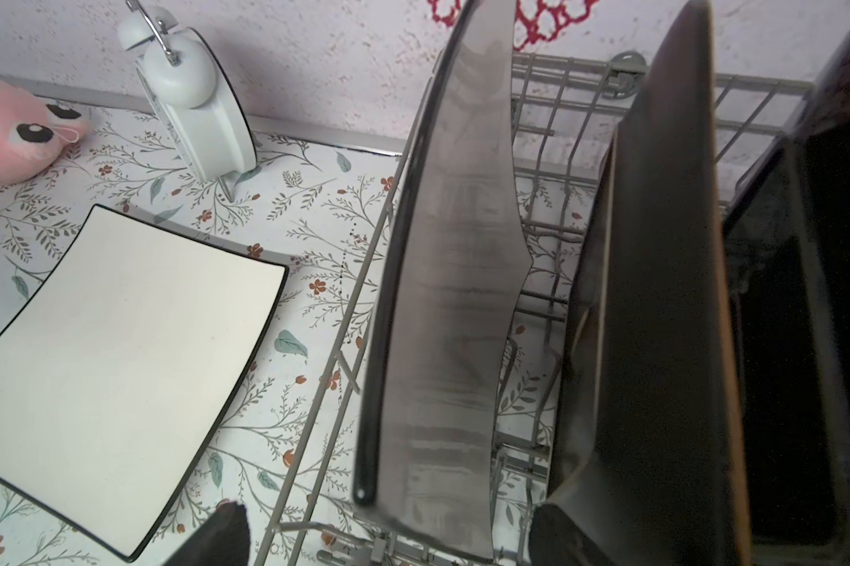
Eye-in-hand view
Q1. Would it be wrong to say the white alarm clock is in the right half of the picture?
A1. yes

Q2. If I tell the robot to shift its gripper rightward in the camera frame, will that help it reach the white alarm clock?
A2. no

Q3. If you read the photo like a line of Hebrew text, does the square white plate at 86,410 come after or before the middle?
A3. after

